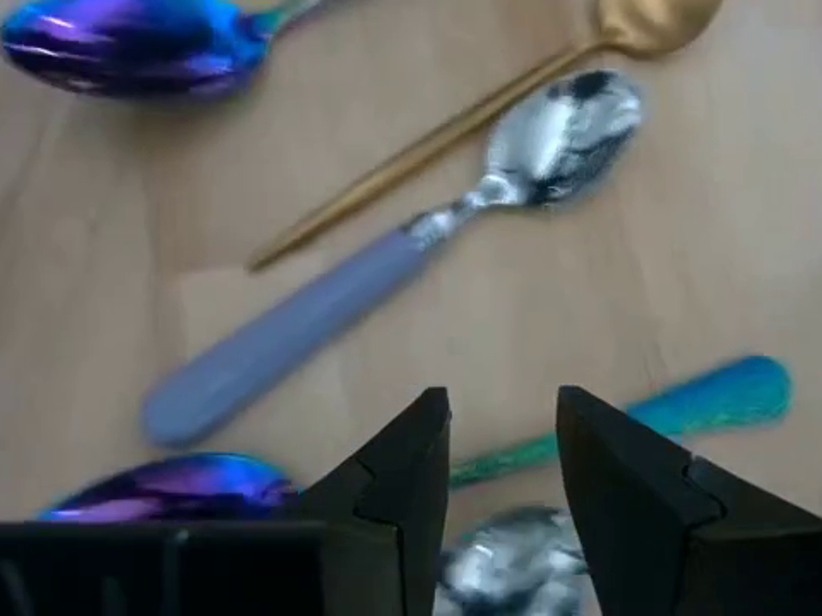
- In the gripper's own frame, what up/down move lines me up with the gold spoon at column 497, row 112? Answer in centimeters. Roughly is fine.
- Shift 5 centimeters up.
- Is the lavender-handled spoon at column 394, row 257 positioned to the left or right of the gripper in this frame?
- The lavender-handled spoon at column 394, row 257? left.
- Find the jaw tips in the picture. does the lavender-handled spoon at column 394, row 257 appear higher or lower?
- In the picture, the lavender-handled spoon at column 394, row 257 appears higher than the jaw tips.
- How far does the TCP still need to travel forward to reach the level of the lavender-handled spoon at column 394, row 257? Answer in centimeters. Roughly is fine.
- Approximately 6 centimeters.
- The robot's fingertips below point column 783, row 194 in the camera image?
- Yes.
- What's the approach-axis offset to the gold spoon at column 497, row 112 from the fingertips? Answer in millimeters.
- Roughly 97 millimeters.
